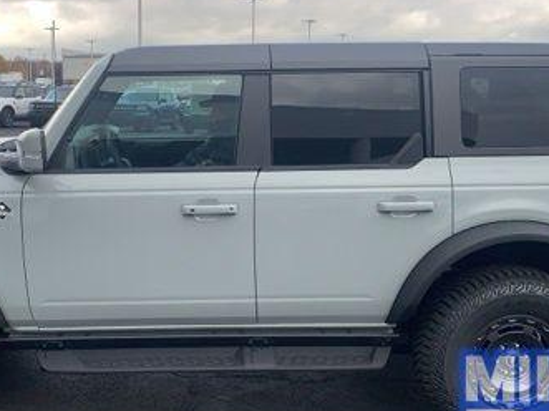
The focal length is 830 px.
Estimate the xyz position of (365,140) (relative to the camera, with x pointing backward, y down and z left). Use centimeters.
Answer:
(-393, -31, -42)

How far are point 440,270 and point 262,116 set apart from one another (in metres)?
1.07

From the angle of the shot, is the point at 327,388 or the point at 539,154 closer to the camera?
the point at 539,154

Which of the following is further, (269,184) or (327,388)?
(327,388)

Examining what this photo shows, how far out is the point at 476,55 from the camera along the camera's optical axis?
403 cm

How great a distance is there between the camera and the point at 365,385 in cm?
482

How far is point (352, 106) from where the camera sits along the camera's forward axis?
3.95m

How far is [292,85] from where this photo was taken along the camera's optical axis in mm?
3928

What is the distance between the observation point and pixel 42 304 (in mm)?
3849

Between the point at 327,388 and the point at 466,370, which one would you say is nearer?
the point at 466,370

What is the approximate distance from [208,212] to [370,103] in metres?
0.93

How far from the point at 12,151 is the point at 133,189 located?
823 mm

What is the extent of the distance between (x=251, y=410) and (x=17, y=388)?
134cm

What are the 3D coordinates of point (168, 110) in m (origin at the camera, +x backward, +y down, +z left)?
(-3.95, -0.45, 0.51)

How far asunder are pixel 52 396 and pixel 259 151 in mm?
1861

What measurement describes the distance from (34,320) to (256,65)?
1600 mm

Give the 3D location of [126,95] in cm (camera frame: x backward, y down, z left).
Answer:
(-391, -52, 70)

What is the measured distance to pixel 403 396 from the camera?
4.67m

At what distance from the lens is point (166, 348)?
394 centimetres

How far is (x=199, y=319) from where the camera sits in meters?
3.92

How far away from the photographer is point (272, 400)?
4.57 metres
